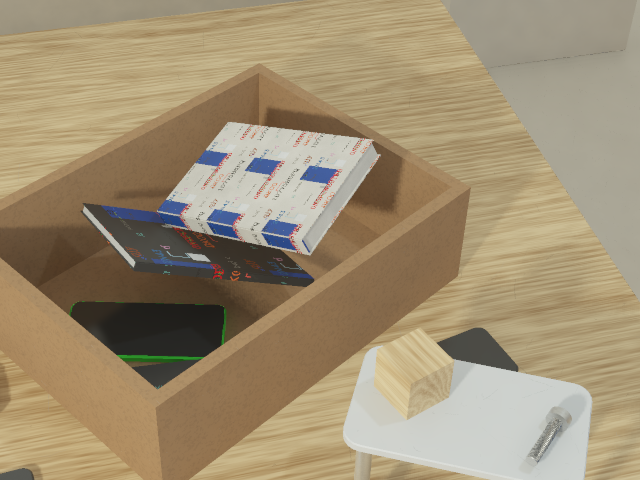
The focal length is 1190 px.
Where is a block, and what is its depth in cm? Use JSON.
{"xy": [413, 373], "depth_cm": 92.3}
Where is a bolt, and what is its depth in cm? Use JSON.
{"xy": [555, 424], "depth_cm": 92.7}
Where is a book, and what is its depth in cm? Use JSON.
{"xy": [190, 249], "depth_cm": 114.2}
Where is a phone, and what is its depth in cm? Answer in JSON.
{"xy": [154, 329], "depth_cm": 116.2}
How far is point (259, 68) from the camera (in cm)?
131.1
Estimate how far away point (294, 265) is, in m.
1.199
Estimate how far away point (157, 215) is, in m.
1.205
